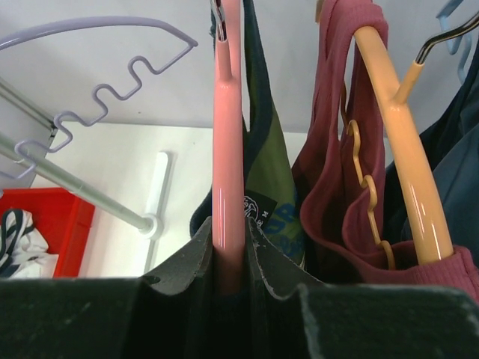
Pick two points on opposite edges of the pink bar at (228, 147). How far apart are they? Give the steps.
Physical size ≈ 1.1 cm
Edge pixels: (213, 147), (242, 147)
Apparent size = 242 − 213 = 29 px
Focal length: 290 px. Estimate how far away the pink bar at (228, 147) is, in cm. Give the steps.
Distance = focal length × physical size / apparent size = 290 × 1.1 / 29 = 11.0 cm
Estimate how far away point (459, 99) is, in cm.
22.9
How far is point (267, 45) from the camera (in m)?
0.487
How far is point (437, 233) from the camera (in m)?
0.104
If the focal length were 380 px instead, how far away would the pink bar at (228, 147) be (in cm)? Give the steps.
Distance = focal length × physical size / apparent size = 380 × 1.1 / 29 = 14.4 cm
